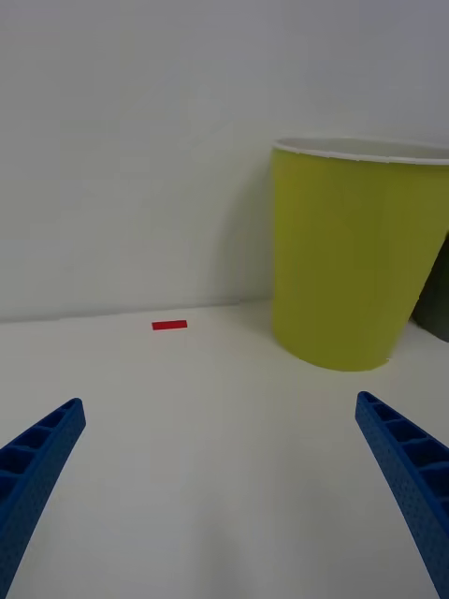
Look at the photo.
- depth from camera for pixel x=95, y=95
Give it in centimeters. Roughly is fine. Leave out the unit.
= 38
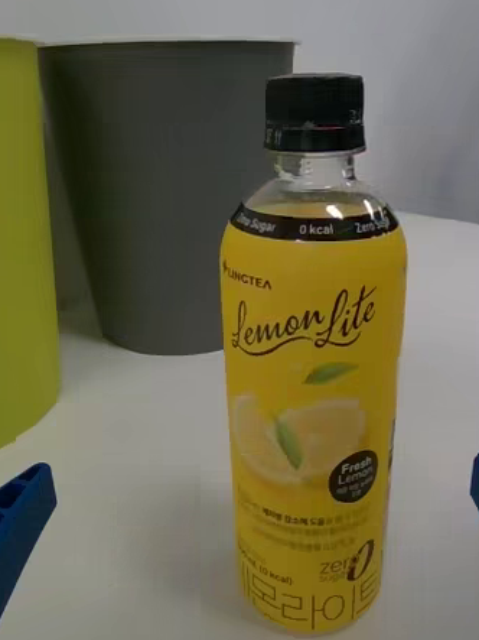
- depth from camera for pixel x=306, y=45
Give it in centimeters. Roughly is fine. Leave out the unit.
= 69
